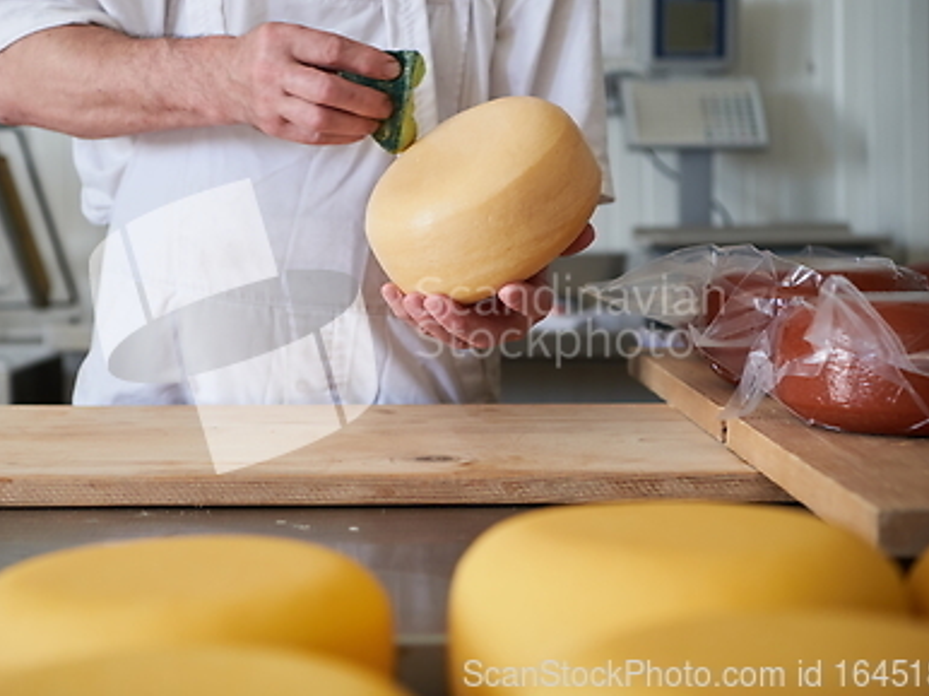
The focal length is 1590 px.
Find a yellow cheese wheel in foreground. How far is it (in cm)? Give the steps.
Position in the image: (646, 574)
Opposite edges: (453, 598), (886, 559)
Apparent size = √((886 - 453)² + (598 - 559)²) = 435 px
Real size ≈ 23.0 cm
Depth = focal length · real size / apparent size = 1590 · 23.0 / 435 = 84.1 cm
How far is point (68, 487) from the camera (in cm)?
113.1
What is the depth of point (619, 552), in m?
0.839
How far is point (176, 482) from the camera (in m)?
1.132
